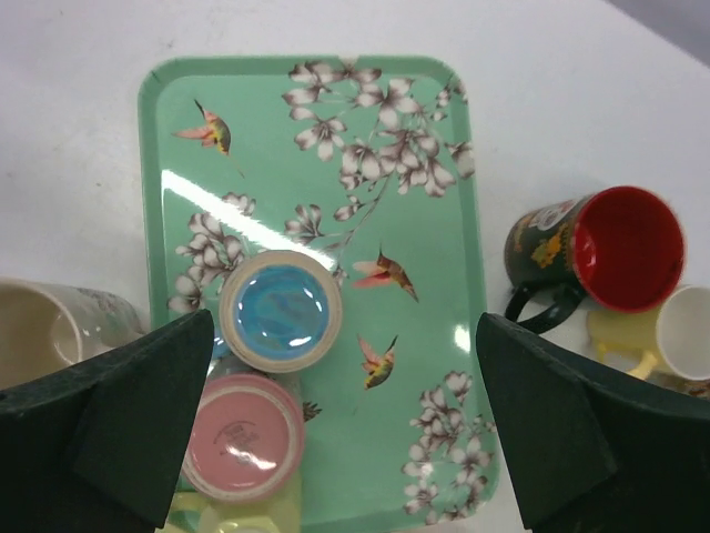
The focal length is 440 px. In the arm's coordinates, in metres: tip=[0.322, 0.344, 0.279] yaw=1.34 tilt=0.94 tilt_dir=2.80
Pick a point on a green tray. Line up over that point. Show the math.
Green tray: at (341, 163)
Going straight down, the gripper lands at: (315, 307)
Gap right in the image ~ 0.031 m
Gap up in the image ~ 0.134 m
Image right, in the arm's axes = (cos(yaw), sin(yaw)) = (cos(1.34), sin(1.34)) = (0.229, 0.973)
Image up, in the arm's axes = (-sin(yaw), cos(yaw)) = (-0.973, 0.229)
Move = gap right * image right + gap up * image up = 0.031 * (0.229, 0.973) + 0.134 * (-0.973, 0.229) = (-0.123, 0.061) m
Target = tip + move = (0.322, 0.344) + (-0.123, 0.061) = (0.199, 0.405) m
Length of the move = sqrt((-0.123)**2 + 0.061**2) = 0.137 m
Lined up before moving (within 0.02 m)? 0.137 >= 0.02, so no
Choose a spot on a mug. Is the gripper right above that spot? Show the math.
Mug: at (610, 244)
Going straight down, the gripper lands at: (315, 307)
Gap right in the image ~ 0.290 m
Gap up in the image ~ 0.057 m
Image right, in the arm's axes = (cos(yaw), sin(yaw)) = (cos(1.34), sin(1.34)) = (0.229, 0.973)
Image up, in the arm's axes = (-sin(yaw), cos(yaw)) = (-0.973, 0.229)
Move = gap right * image right + gap up * image up = 0.290 * (0.229, 0.973) + 0.057 * (-0.973, 0.229) = (0.011, 0.295) m
Target = tip + move = (0.322, 0.344) + (0.011, 0.295) = (0.333, 0.639) m
Length of the move = sqrt(0.011**2 + 0.295**2) = 0.295 m
Lined up (within 0.02 m)? 0.295 >= 0.02, so no
